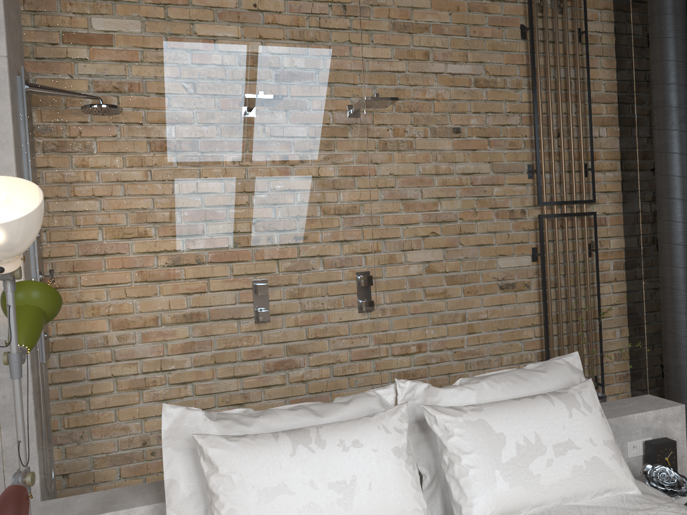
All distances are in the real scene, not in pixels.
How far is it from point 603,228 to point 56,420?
8.14 feet

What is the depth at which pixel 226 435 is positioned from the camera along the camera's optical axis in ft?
6.12

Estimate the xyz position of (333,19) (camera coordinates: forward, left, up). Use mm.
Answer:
(2406, 42, 964)

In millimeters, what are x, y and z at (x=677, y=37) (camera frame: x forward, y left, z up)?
(3447, -1934, 1273)

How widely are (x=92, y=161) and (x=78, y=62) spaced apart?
350mm

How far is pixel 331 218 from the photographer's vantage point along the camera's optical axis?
2.41 m

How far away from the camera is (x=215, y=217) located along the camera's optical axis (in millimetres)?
2263

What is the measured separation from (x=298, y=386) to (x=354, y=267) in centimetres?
53

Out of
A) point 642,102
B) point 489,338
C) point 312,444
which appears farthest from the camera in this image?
point 642,102

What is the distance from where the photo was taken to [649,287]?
13.2 feet

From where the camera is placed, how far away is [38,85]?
207 cm

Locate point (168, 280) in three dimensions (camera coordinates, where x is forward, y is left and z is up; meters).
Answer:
(2.21, 0.65, -0.09)

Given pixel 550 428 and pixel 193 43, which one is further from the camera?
pixel 193 43

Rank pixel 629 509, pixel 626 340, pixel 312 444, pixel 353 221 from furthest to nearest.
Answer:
pixel 626 340, pixel 353 221, pixel 629 509, pixel 312 444

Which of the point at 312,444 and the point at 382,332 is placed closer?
the point at 312,444

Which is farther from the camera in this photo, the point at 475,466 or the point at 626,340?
the point at 626,340

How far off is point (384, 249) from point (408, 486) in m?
0.98

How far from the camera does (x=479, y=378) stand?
2.34 meters

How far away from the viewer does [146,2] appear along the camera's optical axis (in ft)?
7.15

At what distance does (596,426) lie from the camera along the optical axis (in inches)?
84.2

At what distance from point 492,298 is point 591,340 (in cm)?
58

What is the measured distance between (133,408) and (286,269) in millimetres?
762

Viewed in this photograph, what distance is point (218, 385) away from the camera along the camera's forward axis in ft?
7.46
